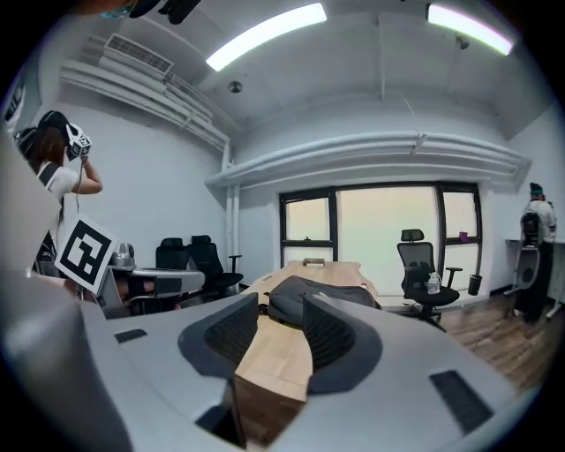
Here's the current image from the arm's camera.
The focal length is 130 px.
Operator: Measure the straight-line distance from the bag near 335,290 to the surface at 233,156. Give it in meters. Format: JSON
Robot: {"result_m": 2.63}
Operator: Find the depth of the bag near 335,290. Give it in meters. Format: JSON
Robot: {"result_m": 0.59}
Operator: Compute the depth of the surface at 199,124 in camera coordinates. Give it in meters. Format: JSON
Robot: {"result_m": 1.43}
Operator: The surface at 233,156 is it farther from camera than the surface at 169,244? Format: JSON
Robot: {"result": true}
Operator: Let me check the distance from the surface at 169,244 to the surface at 337,265. Give it in meters. Format: JSON
Robot: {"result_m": 2.00}
Operator: I need the depth offset of the surface at 260,152 relative to the surface at 337,265, please. Give it in meters. Format: JSON
Robot: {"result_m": 0.77}
